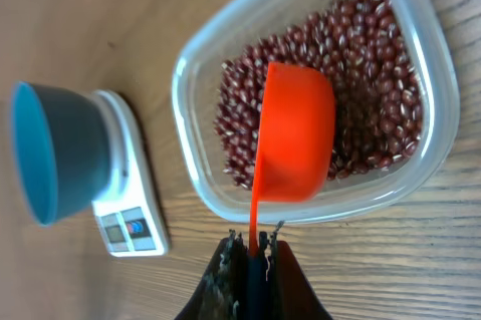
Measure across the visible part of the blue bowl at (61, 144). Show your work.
True size ≈ 13.9 cm
Edges: (49, 86), (74, 212)
Size in pixels = √((74 − 49)² + (212 − 86)²) = 128 px
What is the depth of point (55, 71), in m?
0.598
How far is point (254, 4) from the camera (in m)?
0.167
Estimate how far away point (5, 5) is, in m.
0.537
